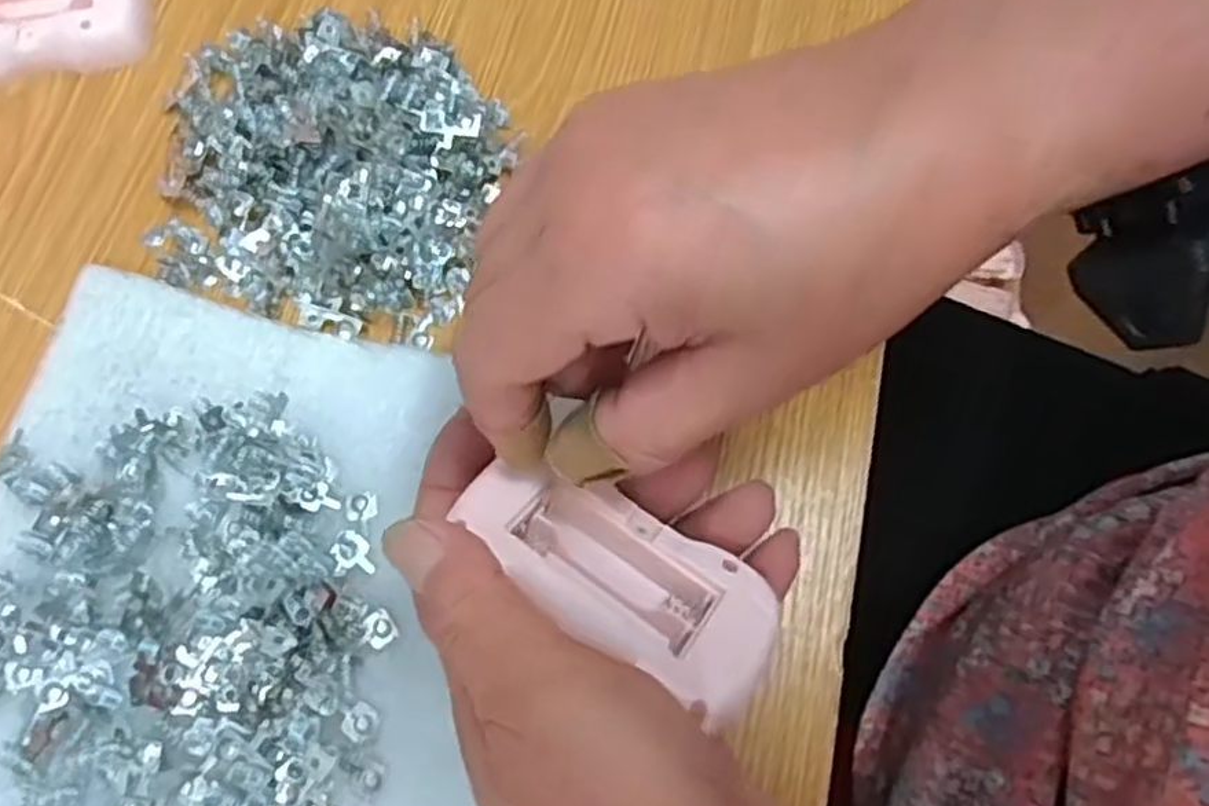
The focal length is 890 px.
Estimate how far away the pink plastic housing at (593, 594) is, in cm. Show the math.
Endpoints: (473, 480), (766, 676)
Actual size ~ 9.2 cm
Apparent size = sqrt((766 - 473)**2 + (676 - 480)**2) = 353 px
Depth = focal length * actual size / apparent size = 890 * 9.2 / 353 = 23.2 cm
